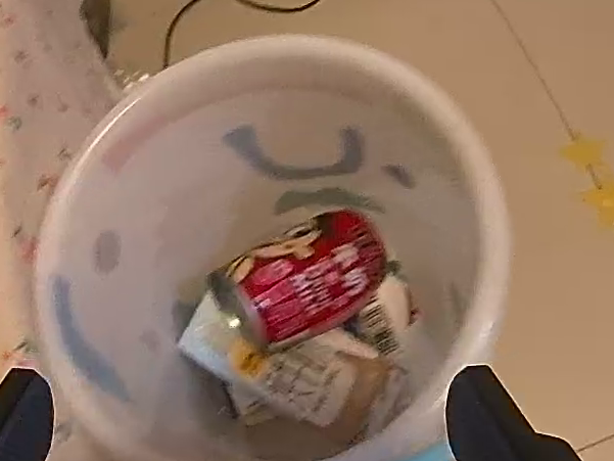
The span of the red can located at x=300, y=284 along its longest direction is 0.085m.
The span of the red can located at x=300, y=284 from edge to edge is 0.052m.
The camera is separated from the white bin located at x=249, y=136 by 0.316m.
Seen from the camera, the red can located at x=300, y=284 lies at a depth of 0.301m.
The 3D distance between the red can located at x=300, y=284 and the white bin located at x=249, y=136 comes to 0.078m.
